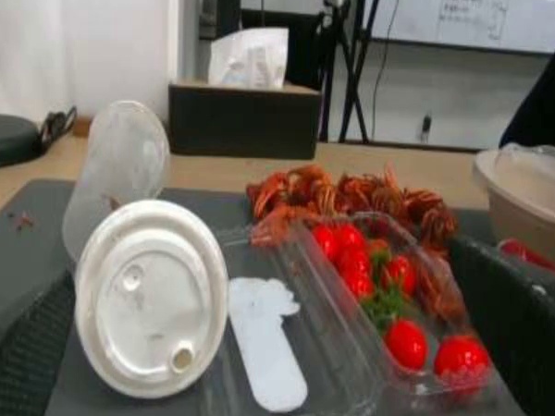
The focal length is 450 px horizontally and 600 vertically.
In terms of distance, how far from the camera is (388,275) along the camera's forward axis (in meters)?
0.371

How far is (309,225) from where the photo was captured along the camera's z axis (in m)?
0.451

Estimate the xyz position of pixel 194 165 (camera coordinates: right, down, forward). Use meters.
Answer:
(-0.120, -0.046, 0.639)

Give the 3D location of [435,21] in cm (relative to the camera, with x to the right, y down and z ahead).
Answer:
(83.7, -75.2, 256.3)

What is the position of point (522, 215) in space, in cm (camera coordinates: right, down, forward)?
(21.5, 0.6, 42.8)

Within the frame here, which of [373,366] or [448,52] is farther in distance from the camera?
[448,52]

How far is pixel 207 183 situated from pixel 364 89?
2.444 meters

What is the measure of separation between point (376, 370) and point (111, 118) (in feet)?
1.004

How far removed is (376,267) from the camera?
379mm

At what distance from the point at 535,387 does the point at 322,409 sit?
19.2 centimetres

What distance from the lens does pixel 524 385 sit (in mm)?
100

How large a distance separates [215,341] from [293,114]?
1.476 feet

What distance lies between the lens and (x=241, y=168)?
645 mm

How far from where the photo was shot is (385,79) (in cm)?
288.9

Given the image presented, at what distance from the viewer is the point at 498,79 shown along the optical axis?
2.975m

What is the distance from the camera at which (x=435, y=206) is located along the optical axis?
1.702 feet

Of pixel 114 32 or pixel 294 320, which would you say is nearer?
pixel 294 320

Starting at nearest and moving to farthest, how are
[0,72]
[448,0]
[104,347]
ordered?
[104,347]
[0,72]
[448,0]

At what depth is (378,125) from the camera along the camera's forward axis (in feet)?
9.780

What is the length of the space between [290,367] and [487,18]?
2683 millimetres

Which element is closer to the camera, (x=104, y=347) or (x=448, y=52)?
(x=104, y=347)

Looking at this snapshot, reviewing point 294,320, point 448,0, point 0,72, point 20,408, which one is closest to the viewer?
point 20,408

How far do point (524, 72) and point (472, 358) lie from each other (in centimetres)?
309.3
